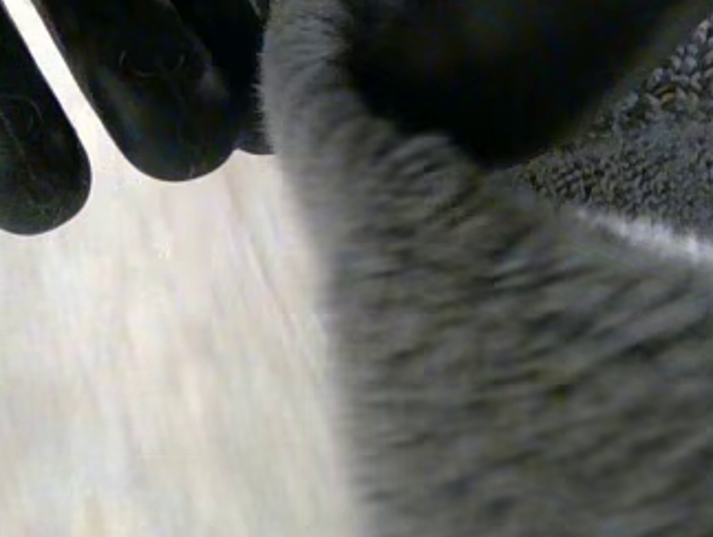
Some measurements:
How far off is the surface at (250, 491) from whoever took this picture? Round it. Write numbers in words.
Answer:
twenty-one inches
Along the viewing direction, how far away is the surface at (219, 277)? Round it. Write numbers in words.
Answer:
twenty-three inches
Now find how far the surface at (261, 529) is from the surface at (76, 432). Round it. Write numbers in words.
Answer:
five inches
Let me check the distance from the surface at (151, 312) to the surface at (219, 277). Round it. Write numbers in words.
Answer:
two inches
